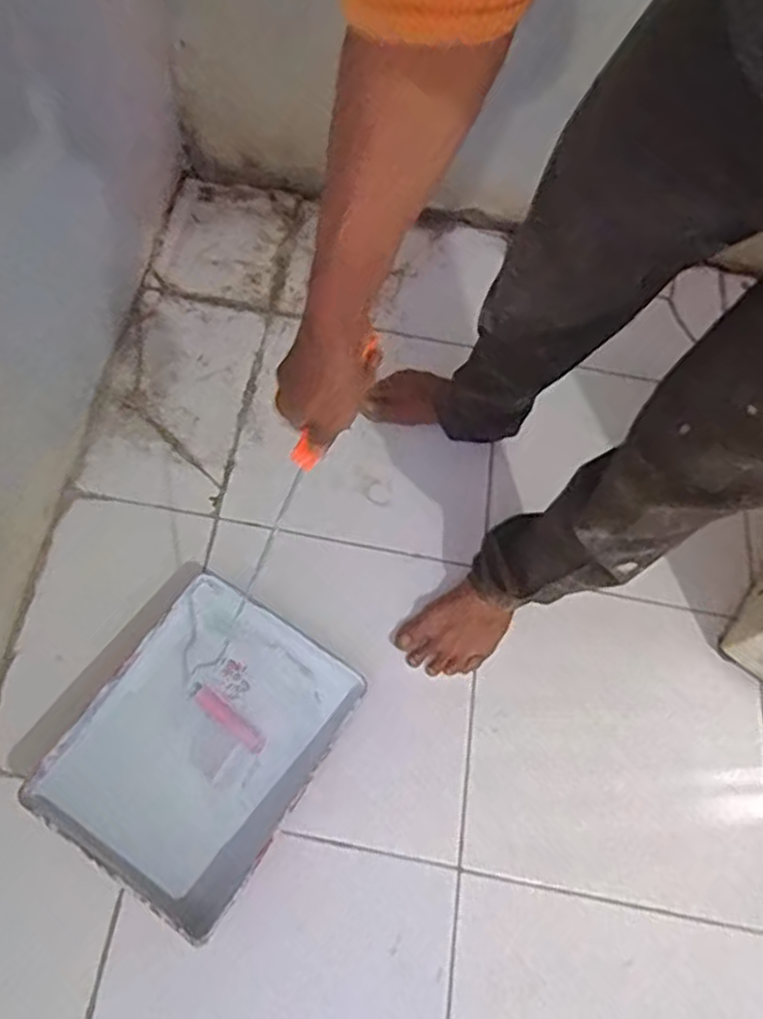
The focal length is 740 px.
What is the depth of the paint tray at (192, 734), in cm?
94.3
